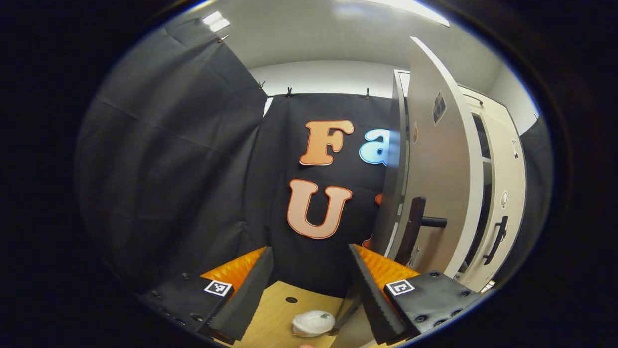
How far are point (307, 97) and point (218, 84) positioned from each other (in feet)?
2.090

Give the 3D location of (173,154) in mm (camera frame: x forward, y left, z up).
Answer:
(410, 481, 78)

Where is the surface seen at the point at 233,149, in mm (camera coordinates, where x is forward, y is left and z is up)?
(748, 386, 144)

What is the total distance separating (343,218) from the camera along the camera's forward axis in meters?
0.743

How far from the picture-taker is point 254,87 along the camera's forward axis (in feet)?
2.698

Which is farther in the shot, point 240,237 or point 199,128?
point 240,237

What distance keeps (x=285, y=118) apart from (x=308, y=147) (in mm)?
304

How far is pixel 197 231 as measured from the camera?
535 mm

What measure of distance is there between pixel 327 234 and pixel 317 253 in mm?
141

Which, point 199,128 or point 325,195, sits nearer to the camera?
point 199,128

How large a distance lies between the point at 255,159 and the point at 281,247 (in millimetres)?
586

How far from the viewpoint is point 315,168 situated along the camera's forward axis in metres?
0.833

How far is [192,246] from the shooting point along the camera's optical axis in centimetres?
49.3

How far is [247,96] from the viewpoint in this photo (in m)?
0.780

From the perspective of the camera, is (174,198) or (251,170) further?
(251,170)

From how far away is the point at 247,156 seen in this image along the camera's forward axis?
81.8 cm

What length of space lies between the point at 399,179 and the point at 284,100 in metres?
1.005

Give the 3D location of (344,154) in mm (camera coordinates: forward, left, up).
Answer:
(809, -184, 113)

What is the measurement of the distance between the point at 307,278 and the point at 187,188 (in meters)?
0.818

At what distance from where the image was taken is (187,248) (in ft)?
1.509

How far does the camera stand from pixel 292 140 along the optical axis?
0.917 meters
